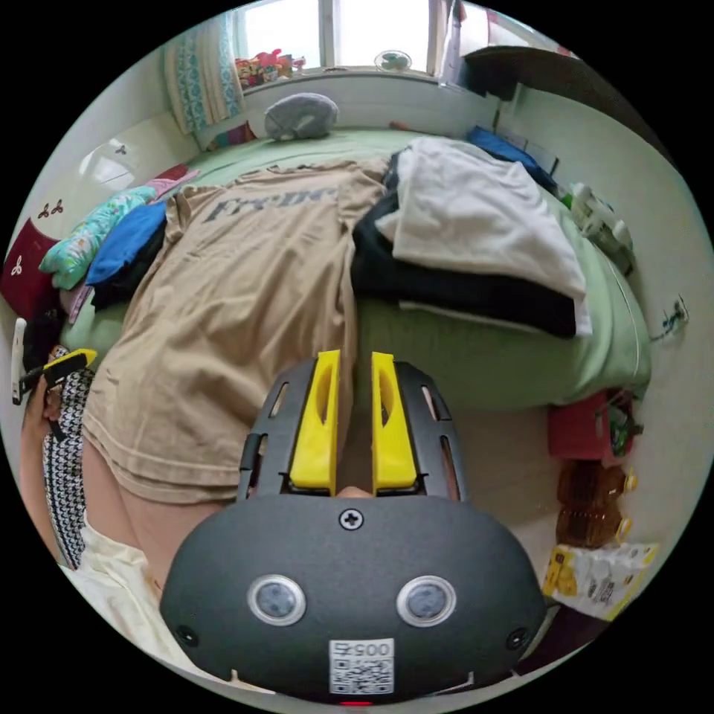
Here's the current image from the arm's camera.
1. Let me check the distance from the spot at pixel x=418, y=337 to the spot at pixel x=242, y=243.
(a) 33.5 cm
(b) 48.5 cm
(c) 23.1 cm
a
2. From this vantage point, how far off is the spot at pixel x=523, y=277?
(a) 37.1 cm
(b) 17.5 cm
b
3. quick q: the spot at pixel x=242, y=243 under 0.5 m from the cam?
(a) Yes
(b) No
a
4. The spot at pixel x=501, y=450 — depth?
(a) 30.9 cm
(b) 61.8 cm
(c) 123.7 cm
b
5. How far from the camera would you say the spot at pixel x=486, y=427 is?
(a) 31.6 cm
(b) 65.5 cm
b
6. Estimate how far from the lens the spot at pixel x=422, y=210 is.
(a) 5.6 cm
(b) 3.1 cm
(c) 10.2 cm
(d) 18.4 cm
d
